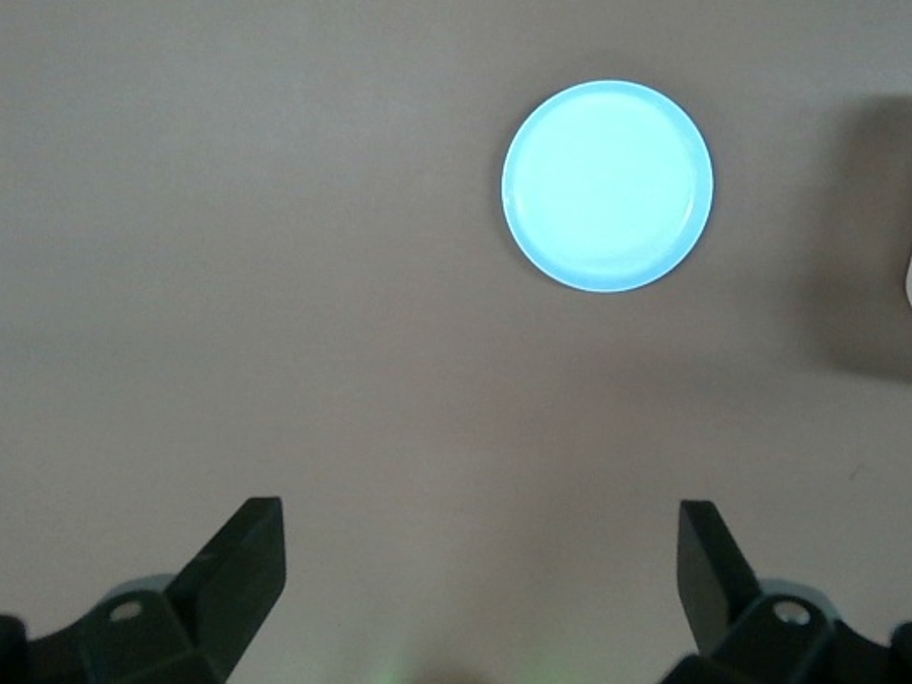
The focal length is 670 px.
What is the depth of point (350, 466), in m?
0.658
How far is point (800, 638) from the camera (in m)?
0.099
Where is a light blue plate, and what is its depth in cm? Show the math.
Location: (607, 174)
Endpoints: (607, 81), (607, 292)
Span in pixels = 292 − 81 = 211 px
Actual span ≈ 18.6 cm
Distance = focal length × actual span ÷ span in pixels = 670 × 18.6 ÷ 211 = 59.1 cm
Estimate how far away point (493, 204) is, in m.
0.615
